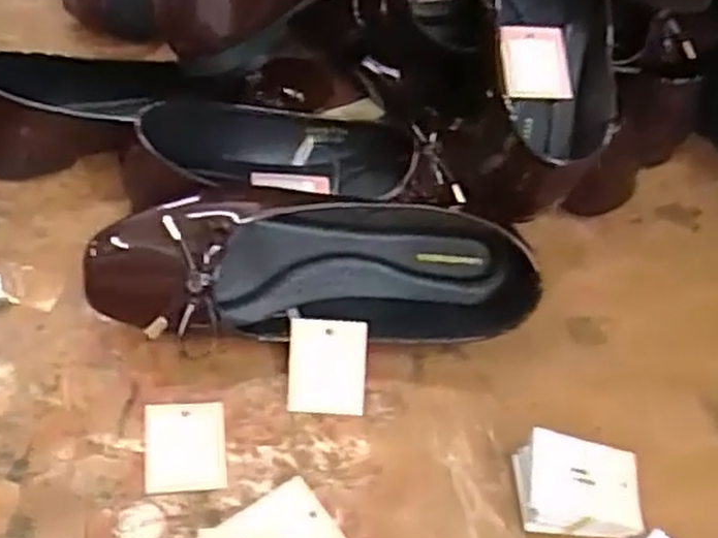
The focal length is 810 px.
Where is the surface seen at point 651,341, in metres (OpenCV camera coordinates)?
(0.174, 0.043, 0.494)

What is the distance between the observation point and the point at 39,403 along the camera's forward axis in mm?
416

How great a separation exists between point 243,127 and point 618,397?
0.915 feet

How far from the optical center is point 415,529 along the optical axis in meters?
0.395

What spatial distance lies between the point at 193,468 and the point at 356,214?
0.164m

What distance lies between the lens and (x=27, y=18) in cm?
63.1

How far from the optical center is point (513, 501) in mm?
415

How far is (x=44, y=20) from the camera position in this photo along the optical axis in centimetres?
62.6

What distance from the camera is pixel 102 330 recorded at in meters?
0.447

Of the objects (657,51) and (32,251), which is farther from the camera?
(657,51)

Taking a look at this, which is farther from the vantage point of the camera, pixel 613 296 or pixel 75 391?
pixel 613 296

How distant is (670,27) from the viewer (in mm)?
564

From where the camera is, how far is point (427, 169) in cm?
50.7

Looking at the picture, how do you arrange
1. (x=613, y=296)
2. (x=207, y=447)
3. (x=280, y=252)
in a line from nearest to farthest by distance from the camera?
(x=207, y=447) < (x=280, y=252) < (x=613, y=296)

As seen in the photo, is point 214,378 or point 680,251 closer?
point 214,378

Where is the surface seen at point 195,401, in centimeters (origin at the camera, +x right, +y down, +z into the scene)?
(-8.7, 7.0, 42.7)

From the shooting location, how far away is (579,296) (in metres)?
0.506

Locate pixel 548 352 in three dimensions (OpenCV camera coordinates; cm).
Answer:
(10.9, 4.8, 47.4)

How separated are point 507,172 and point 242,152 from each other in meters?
0.171

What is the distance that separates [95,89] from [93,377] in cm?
20.5

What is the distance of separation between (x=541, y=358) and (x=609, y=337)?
5.0cm

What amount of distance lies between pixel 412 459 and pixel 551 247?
0.608ft

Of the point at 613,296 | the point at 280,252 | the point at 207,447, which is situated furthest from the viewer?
the point at 613,296
